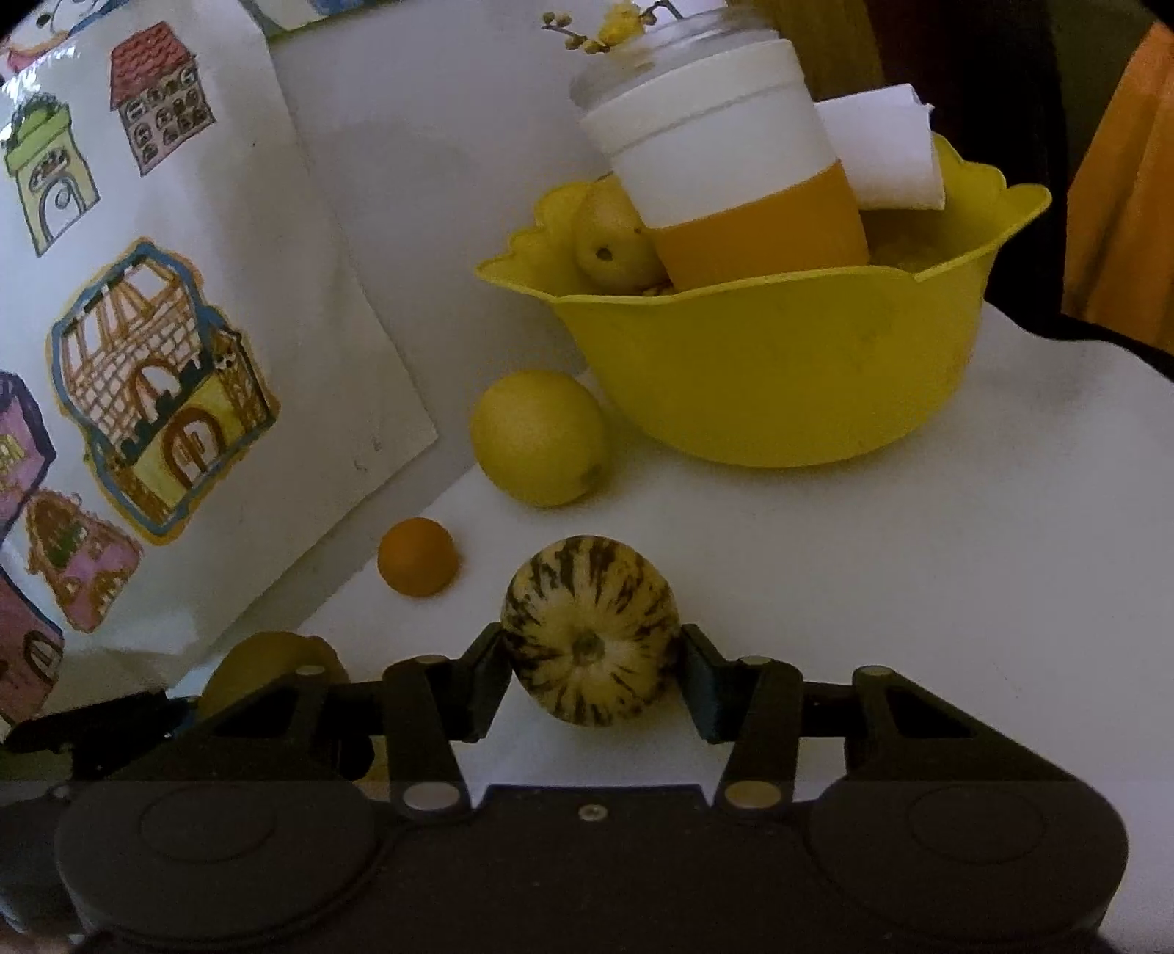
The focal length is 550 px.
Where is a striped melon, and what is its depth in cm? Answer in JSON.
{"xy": [588, 614], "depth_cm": 12.0}
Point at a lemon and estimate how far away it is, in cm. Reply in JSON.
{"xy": [536, 428], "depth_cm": 21.3}
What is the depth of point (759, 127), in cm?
13.4
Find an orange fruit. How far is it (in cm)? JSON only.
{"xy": [417, 561], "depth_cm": 22.0}
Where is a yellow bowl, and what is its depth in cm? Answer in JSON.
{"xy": [797, 369], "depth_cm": 14.3}
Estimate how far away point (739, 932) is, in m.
0.036
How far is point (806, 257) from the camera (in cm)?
15.7
